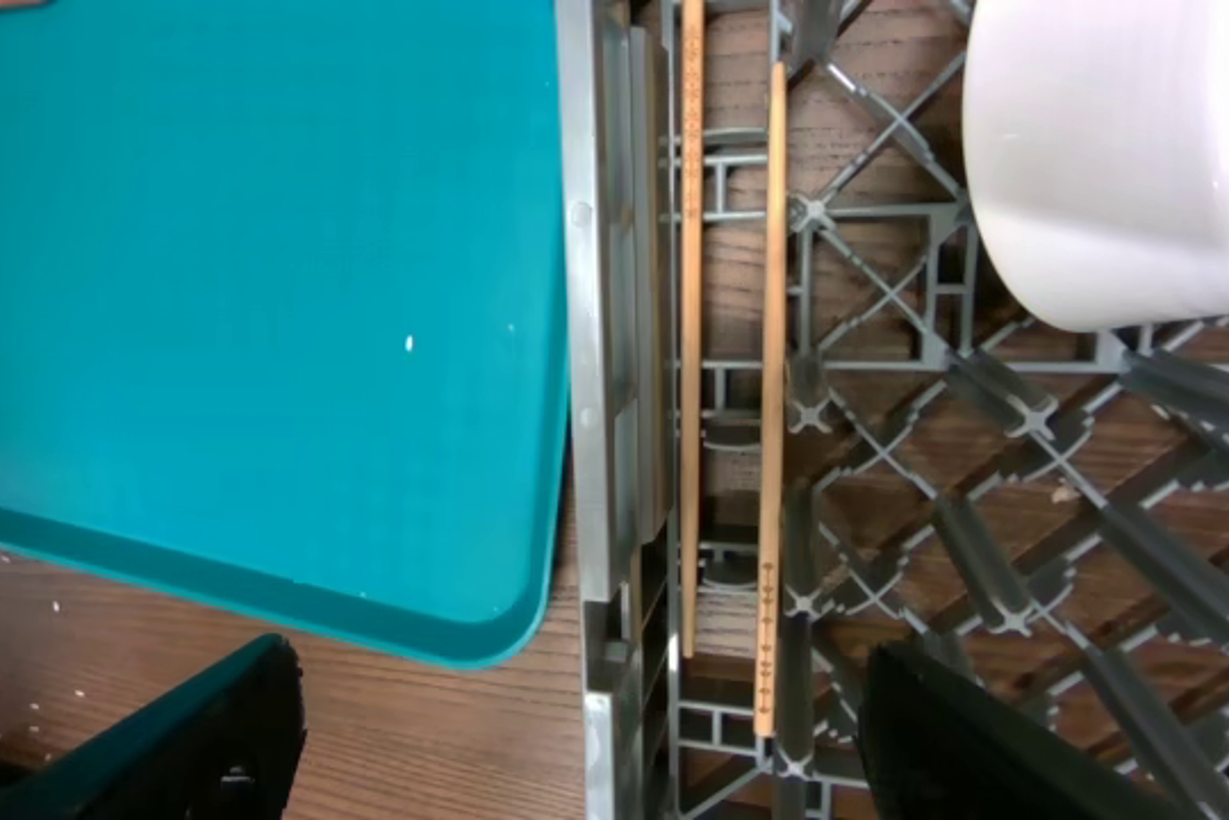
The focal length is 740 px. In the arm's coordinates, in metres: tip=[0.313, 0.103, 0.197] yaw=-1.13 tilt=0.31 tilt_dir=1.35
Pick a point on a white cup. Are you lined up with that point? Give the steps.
White cup: at (1139, 99)
Where the gripper would land: (708, 382)
Error right in the picture ≈ 0.087 m
Error up in the picture ≈ 0.082 m
Picture right, in the arm's axes = (cos(yaw), sin(yaw)) = (cos(-1.13), sin(-1.13)) = (0.427, -0.904)
Picture up, in the arm's axes = (-sin(yaw), cos(yaw)) = (0.904, 0.427)
Move = error right × picture right + error up × picture up = 0.087 × (0.427, -0.904) + 0.082 × (0.904, 0.427) = (0.111, -0.044) m
Goal = tip + move = (0.313, 0.103) + (0.111, -0.044) = (0.424, 0.059) m
Distance to move = √(0.111² + (-0.044)²) = 0.119 m
Lined up (within 0.02 m)? 0.119 ≥ 0.02, so no
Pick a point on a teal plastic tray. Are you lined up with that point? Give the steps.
Teal plastic tray: at (212, 388)
Where the gripper would land: (708, 382)
Error right in the picture ≈ -0.234 m
Error up in the picture ≈ -0.020 m
Picture right, in the arm's axes = (cos(yaw), sin(yaw)) = (cos(-1.13), sin(-1.13)) = (0.427, -0.904)
Picture up, in the arm's axes = (-sin(yaw), cos(yaw)) = (0.904, 0.427)
Move = error right × picture right + error up × picture up = -0.234 × (0.427, -0.904) + (-0.020) × (0.904, 0.427) = (-0.118, 0.203) m
Goal = tip + move = (0.313, 0.103) + (-0.118, 0.203) = (0.195, 0.306) m
Distance to move = √((-0.118)² + 0.203²) = 0.235 m
Lined up (within 0.02 m)? 0.235 ≥ 0.02, so no
